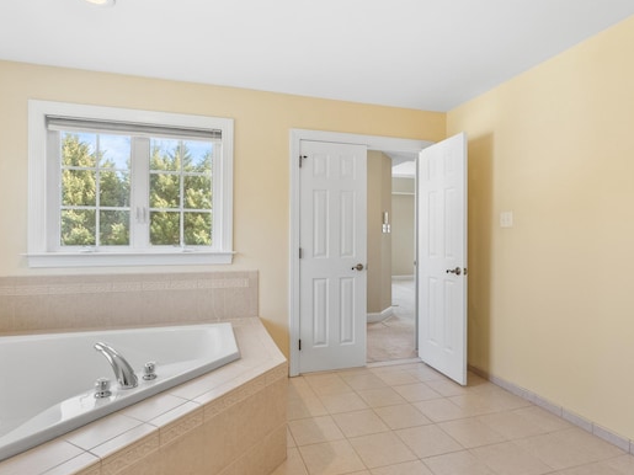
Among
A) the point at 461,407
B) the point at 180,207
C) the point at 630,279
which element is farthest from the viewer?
the point at 180,207

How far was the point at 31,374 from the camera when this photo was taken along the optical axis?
2147 mm

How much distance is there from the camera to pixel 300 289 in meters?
3.18

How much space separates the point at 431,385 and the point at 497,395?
475mm

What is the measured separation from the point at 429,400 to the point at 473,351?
31.5 inches

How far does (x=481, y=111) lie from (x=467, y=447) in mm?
2511

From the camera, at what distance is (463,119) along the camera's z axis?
3.38 metres

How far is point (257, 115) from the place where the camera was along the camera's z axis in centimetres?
310

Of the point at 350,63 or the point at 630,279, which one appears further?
the point at 350,63

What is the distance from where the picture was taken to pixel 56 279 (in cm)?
265

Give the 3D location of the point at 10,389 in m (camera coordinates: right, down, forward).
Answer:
(-1.66, 0.83, 2.05)

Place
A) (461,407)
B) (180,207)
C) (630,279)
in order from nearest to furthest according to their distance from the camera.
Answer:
1. (630,279)
2. (461,407)
3. (180,207)

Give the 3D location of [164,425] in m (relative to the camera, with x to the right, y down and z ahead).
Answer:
(-0.54, 0.66, 1.32)

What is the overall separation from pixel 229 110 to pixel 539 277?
8.54 feet

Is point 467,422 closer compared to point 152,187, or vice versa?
point 467,422

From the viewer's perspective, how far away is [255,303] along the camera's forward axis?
3059 mm

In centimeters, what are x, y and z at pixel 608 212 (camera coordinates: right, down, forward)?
(165, -14, 212)

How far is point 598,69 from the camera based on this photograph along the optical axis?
2.20m

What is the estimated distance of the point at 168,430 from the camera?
1329mm

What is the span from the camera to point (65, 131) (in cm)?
274

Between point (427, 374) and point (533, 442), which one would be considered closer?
point (533, 442)

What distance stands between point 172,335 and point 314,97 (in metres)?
2.18

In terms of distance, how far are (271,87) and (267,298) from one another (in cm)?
169
